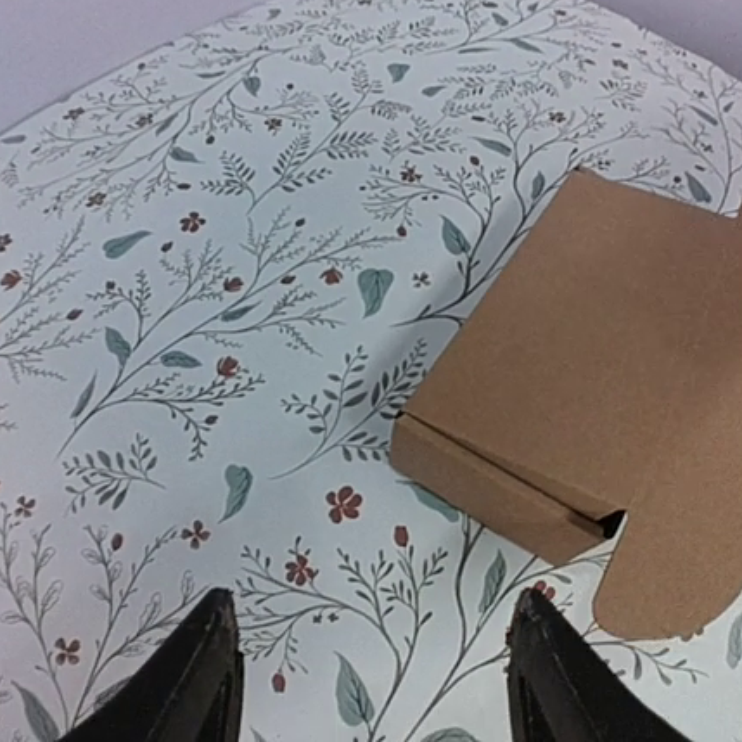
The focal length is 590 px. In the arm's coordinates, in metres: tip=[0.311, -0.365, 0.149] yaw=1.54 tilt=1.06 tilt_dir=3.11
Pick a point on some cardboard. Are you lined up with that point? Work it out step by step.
Cardboard: at (623, 374)
Going straight down, the gripper lands at: (371, 660)
Gap right in the image ≈ 0.095 m
Gap up in the image ≈ 0.094 m
Image right, in the arm's axes = (cos(yaw), sin(yaw)) = (cos(1.54), sin(1.54)) = (0.031, 1.000)
Image up, in the arm's axes = (-sin(yaw), cos(yaw)) = (-1.000, 0.031)
Move = gap right * image right + gap up * image up = 0.095 * (0.031, 1.000) + 0.094 * (-1.000, 0.031) = (-0.091, 0.098) m
Target = tip + move = (0.311, -0.365) + (-0.091, 0.098) = (0.220, -0.267) m
Length of the move = sqrt((-0.091)^2 + 0.098^2) = 0.134 m
Lined up (within 0.02 m)? 0.134 >= 0.02, so no
